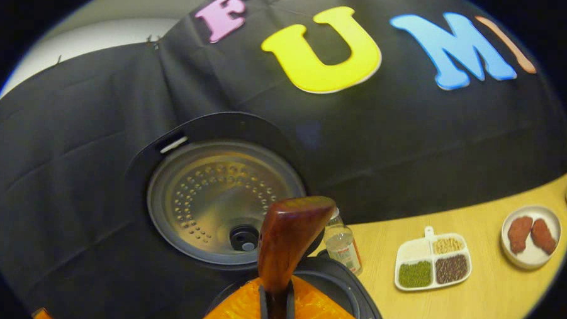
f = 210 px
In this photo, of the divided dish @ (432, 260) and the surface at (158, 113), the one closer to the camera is the divided dish @ (432, 260).
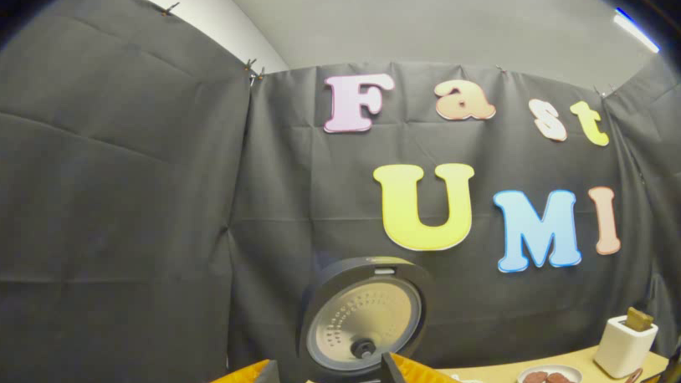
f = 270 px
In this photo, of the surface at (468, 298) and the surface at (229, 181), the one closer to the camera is the surface at (468, 298).
